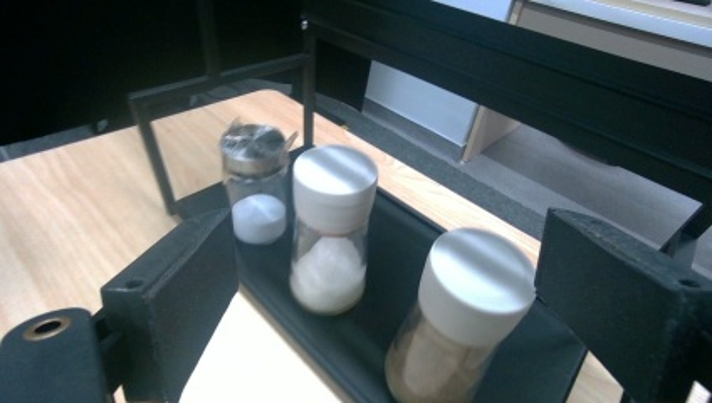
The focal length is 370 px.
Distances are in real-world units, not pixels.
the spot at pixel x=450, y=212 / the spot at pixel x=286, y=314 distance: 246 mm
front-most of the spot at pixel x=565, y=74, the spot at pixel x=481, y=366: the spot at pixel x=481, y=366
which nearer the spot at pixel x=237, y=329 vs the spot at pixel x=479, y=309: the spot at pixel x=479, y=309
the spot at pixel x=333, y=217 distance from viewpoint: 243 mm
